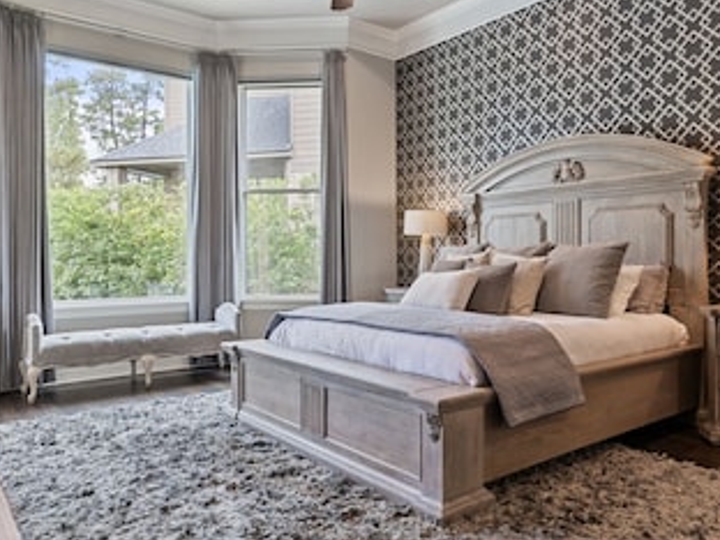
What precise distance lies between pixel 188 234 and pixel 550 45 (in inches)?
141

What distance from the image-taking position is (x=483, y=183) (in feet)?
16.7

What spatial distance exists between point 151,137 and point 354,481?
4.21m

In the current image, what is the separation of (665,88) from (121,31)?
447 cm

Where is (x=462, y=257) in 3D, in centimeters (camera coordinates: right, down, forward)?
(75, -9, 439)

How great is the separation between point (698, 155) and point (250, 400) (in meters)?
3.06

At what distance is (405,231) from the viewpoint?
5.73 metres

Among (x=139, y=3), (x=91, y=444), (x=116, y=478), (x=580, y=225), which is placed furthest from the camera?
(x=139, y=3)

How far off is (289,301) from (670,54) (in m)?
3.87

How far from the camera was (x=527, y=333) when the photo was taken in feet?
9.22

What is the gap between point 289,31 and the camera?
597 cm

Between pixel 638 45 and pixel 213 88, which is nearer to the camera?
pixel 638 45

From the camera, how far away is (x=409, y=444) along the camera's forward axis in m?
2.57

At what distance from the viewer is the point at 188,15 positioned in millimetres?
5815

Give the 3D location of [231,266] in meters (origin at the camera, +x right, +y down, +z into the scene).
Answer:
(-1.16, -0.04, 5.97)

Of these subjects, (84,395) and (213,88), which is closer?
(84,395)

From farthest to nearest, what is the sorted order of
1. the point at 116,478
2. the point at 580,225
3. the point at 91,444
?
the point at 580,225 → the point at 91,444 → the point at 116,478

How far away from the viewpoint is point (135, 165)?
5.83 metres

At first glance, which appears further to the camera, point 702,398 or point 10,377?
point 10,377

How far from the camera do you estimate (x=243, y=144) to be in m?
6.10

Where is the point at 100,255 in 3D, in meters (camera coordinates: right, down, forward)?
(-2.22, -0.14, 5.68)

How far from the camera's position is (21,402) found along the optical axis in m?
4.68

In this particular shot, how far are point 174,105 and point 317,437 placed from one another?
4.03 meters
